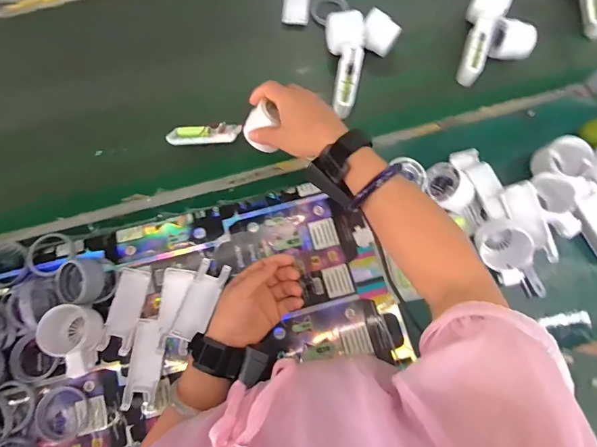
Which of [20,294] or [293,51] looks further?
[293,51]

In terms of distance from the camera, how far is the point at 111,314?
48.2 cm

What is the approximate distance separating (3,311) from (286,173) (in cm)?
40.3

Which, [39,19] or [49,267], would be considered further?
[39,19]

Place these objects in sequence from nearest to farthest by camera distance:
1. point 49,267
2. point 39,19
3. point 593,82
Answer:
point 49,267, point 593,82, point 39,19

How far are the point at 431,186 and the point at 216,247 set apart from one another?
30.1 centimetres

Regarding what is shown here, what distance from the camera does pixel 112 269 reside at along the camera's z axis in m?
0.50

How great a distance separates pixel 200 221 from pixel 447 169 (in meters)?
0.34

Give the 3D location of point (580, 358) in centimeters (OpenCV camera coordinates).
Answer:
(85.0, 40.9, 115.3)

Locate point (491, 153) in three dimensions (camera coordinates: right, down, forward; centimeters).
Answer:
(29.3, -10.6, 58.3)

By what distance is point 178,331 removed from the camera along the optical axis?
0.46 metres

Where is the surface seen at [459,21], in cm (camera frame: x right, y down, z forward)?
(27.4, -34.4, 65.7)

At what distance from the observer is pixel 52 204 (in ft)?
2.31

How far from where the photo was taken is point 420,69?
0.64 metres

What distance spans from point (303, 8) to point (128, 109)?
14.80 inches

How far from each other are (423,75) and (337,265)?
36.6 cm

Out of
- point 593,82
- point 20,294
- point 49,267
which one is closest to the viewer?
point 20,294

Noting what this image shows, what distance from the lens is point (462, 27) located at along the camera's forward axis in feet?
2.15

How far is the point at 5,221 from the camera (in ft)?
2.18

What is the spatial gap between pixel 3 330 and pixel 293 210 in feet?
1.28

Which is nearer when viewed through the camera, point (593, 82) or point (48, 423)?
point (48, 423)

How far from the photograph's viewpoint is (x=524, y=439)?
0.19 metres

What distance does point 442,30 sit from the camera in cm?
65.4
